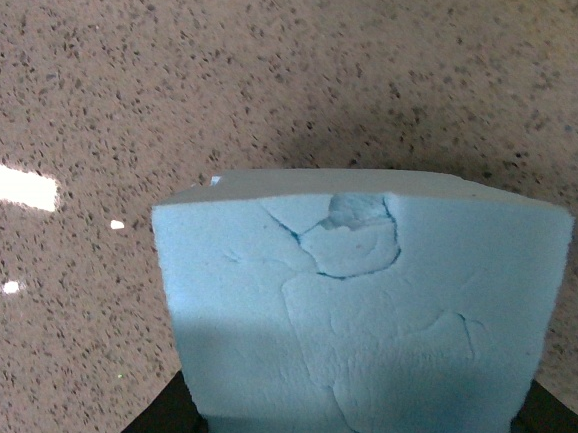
Prompt: What's the range from the camera to the spot at pixel [77, 296]? No need to be exact. Reply in plain English.
Response: The spot at pixel [77, 296] has a depth from the camera of 16 cm.

Prompt: For this photo, is the spot at pixel [290, 394] or the spot at pixel [118, 12] closer to the camera? Reply in plain English.
Response: Of the spot at pixel [290, 394] and the spot at pixel [118, 12], the one in front from the camera's view is the spot at pixel [290, 394].

Prompt: I need to know if the spot at pixel [232, 46] is closer than 8 cm to the camera. Return a boolean.
Response: False

Prompt: how far apart the spot at pixel [118, 12] and the spot at pixel [290, 394]
No need to be exact. Reply in plain English.
Response: Measured point to point, the spot at pixel [118, 12] and the spot at pixel [290, 394] are 14 cm apart.

Prompt: Depth check: which is nearer the camera, the spot at pixel [299, 298] or the spot at pixel [137, 224]? Reply in plain English.
Response: Between the spot at pixel [137, 224] and the spot at pixel [299, 298], the nearer to the camera turns out to be the spot at pixel [299, 298].

